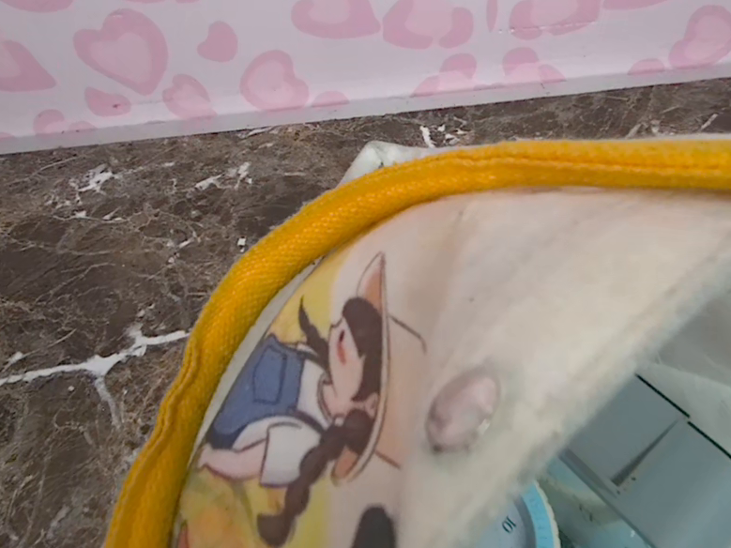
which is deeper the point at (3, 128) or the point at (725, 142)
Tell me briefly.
Farther: the point at (3, 128)
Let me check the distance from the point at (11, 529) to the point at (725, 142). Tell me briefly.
approx 388 mm
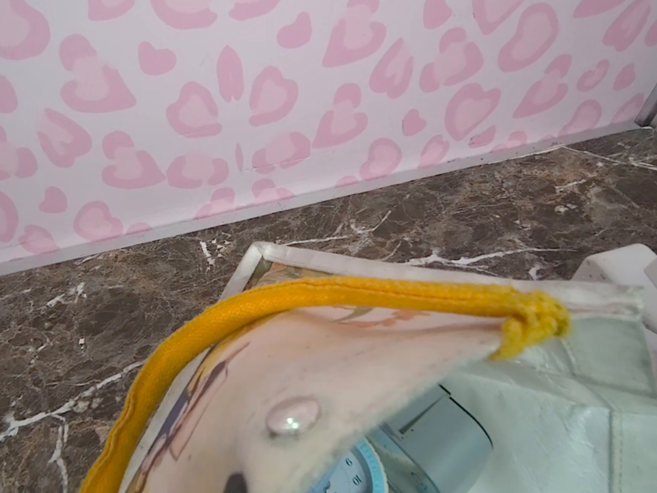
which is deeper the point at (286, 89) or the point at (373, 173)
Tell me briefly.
Farther: the point at (373, 173)
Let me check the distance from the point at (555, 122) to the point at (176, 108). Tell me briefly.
approx 529 mm
